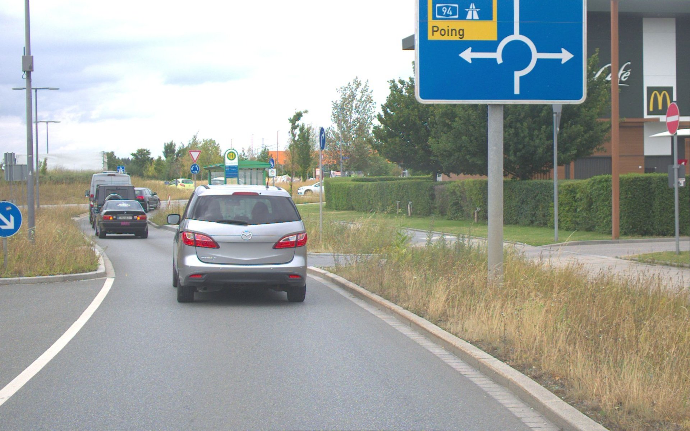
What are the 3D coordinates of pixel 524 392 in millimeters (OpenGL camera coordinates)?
(1336, -1329, -9064)

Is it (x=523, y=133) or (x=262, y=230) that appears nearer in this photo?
(x=262, y=230)

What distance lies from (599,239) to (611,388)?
22.4m

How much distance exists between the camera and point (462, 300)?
47.3ft

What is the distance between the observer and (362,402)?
29.6 ft

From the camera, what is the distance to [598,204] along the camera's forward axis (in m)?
33.4

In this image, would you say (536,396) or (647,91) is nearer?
(536,396)

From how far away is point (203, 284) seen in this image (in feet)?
51.1

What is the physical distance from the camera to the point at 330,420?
27.3ft

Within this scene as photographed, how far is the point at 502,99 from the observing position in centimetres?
1764

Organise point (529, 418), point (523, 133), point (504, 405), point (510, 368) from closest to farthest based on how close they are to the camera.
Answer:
point (529, 418) → point (504, 405) → point (510, 368) → point (523, 133)

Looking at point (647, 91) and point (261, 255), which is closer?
point (261, 255)

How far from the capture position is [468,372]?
10.5m

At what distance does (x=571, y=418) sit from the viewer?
313 inches

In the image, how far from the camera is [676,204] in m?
30.2

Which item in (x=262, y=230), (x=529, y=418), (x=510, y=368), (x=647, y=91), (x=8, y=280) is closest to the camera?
(x=529, y=418)

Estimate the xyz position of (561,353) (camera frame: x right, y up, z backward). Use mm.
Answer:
(1709, -1102, -9599)

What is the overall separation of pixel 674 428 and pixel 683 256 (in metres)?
16.6

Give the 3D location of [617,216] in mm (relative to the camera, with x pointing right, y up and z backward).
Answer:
(7032, -122, -31503)

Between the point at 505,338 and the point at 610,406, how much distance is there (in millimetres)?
3345

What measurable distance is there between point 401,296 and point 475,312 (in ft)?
10.8

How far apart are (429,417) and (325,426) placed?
32.4 inches

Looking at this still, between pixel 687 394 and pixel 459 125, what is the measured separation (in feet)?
103
